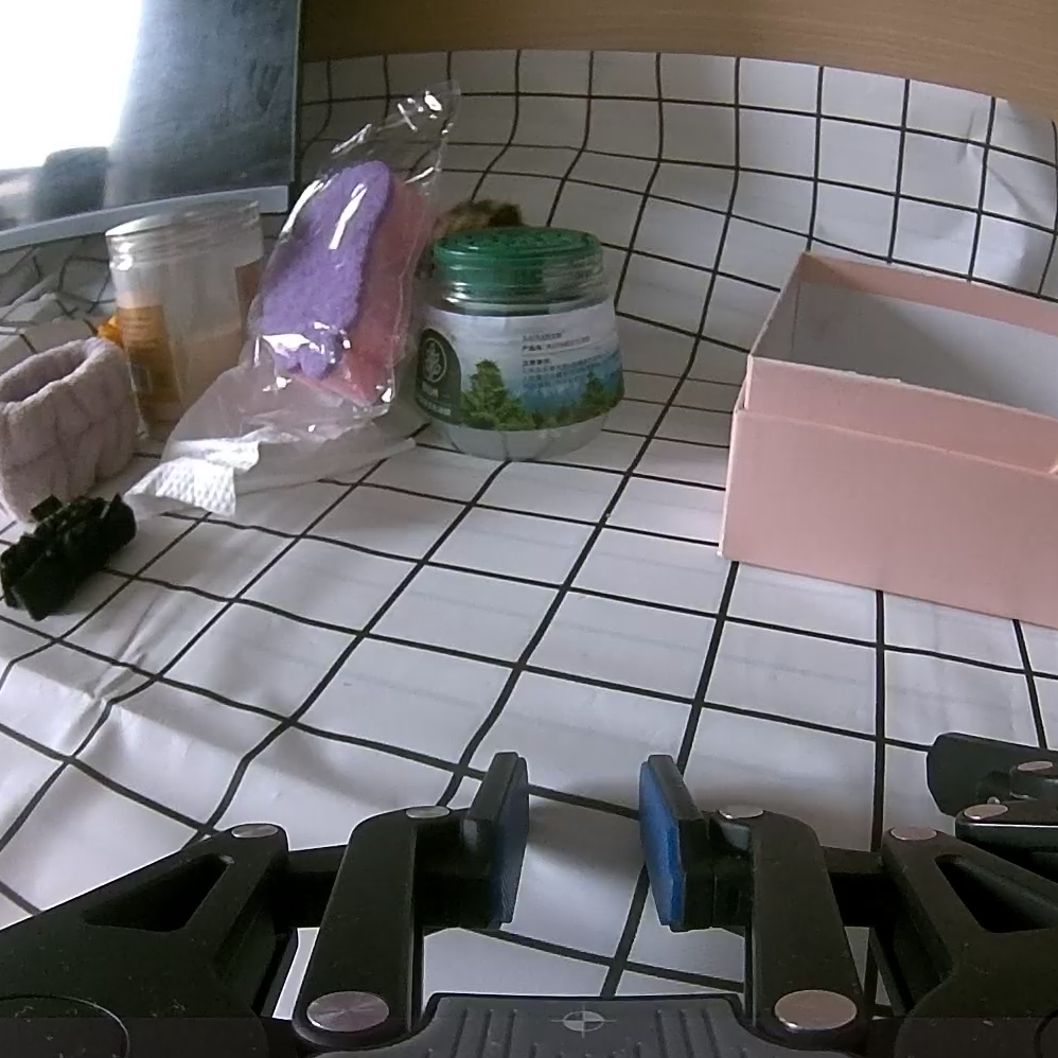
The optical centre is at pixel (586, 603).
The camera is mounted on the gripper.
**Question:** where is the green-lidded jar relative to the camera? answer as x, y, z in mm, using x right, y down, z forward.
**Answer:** (-21, -85, 297)

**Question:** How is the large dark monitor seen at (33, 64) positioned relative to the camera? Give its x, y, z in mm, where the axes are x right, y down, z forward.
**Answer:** (-360, -354, 339)

